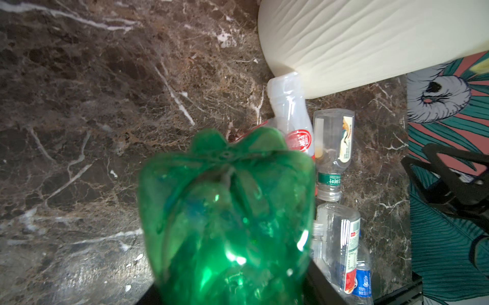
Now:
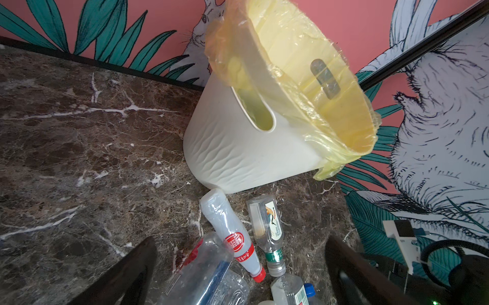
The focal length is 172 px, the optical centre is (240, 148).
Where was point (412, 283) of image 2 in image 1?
out of view
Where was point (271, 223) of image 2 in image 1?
[343, 141]
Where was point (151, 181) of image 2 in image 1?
[217, 36]
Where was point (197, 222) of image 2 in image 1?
[257, 108]
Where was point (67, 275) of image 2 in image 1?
[119, 92]
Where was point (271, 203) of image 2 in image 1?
[350, 119]
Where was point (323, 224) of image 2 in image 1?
[379, 179]
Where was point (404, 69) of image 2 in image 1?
out of view
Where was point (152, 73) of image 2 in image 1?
out of view
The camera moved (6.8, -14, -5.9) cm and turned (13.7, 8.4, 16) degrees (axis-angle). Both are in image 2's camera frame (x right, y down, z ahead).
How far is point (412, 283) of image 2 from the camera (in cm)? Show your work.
Match in image 1: out of view, so can't triangulate
Depth by eye ≈ 29.4 cm
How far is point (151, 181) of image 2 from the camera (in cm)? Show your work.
Match in image 1: (217, 36)
Lens distortion: small, but non-square pixels can throw off triangulation
Depth by eye ≈ 34.7 cm
